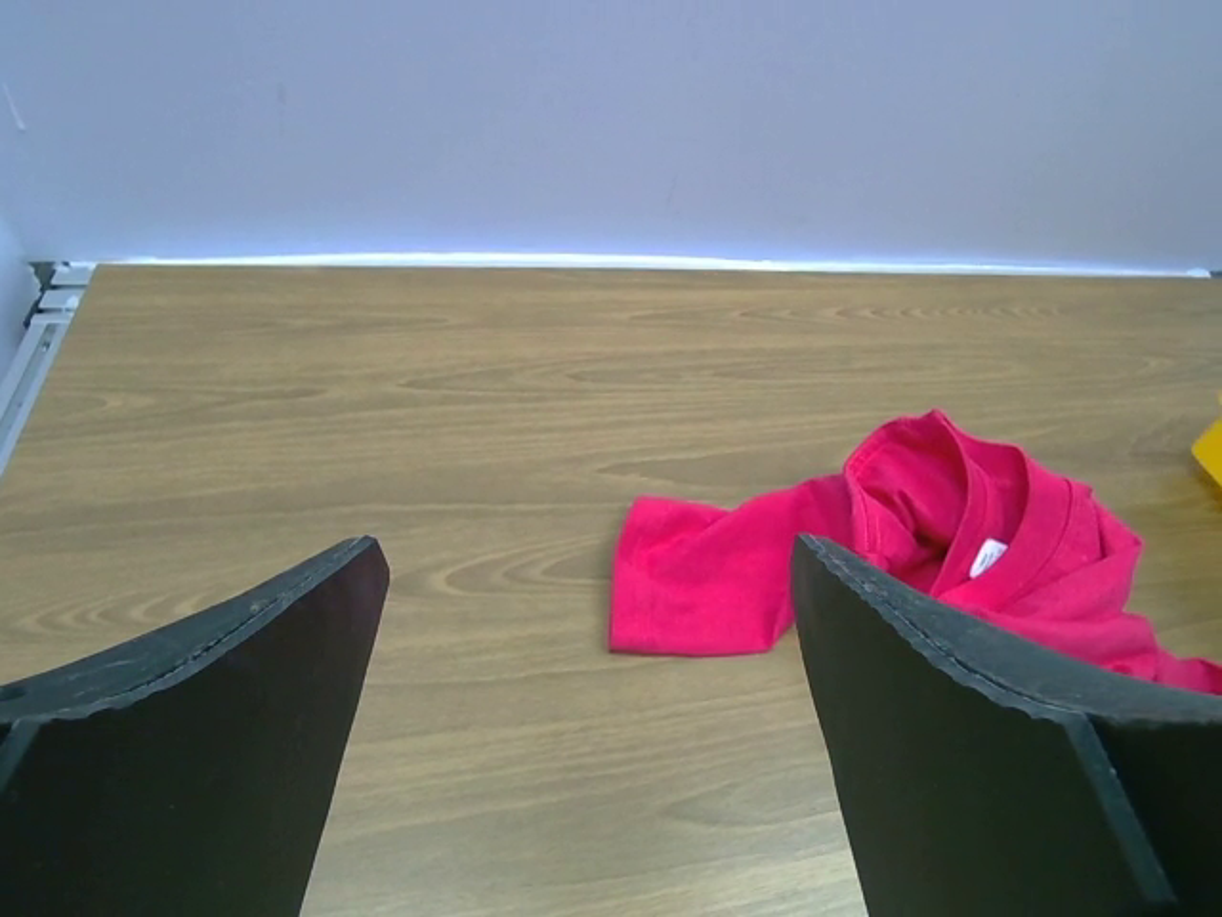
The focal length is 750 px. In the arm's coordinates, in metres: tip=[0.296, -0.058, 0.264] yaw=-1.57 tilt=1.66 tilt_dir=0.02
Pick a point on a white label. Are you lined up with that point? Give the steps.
White label: pixel (990, 553)
Where the gripper would land if it went straight down: (533, 900)
Offset right in the picture: about 0.241 m
Offset up in the picture: about 0.165 m
Picture right, in the arm's axes = (cos(yaw), sin(yaw)) = (cos(-1.57), sin(-1.57)) = (0.001, -1.000)
Picture up, in the arm's axes = (-sin(yaw), cos(yaw)) = (1.000, 0.001)
Move = offset right * picture right + offset up * picture up = 0.241 * (0.001, -1.000) + 0.165 * (1.000, 0.001) = (0.165, -0.241) m
New position = tip + move = (0.296, -0.058) + (0.165, -0.241) = (0.461, -0.299) m
Distance to move = sqrt(0.165^2 + (-0.241)^2) = 0.292 m
Lined up (within 0.02 m)? 0.292 >= 0.02, so no
